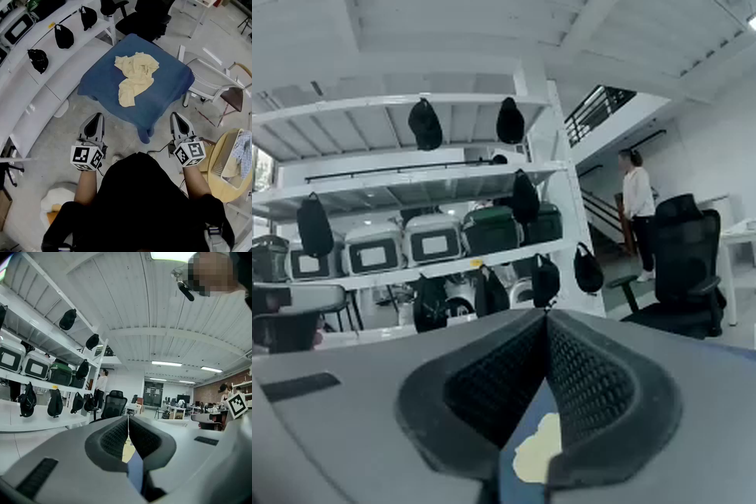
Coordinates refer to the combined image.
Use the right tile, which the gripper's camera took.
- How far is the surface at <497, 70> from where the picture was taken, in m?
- I'd estimate 1.767 meters.
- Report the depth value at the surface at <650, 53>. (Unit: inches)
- 69.1 inches, roughly.
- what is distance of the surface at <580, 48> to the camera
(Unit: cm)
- Depth: 164.2 centimeters.
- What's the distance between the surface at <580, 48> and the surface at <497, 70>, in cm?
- I get 87.8 centimeters.
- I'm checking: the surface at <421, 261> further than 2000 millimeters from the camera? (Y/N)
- N
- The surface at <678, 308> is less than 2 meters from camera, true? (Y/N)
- Y
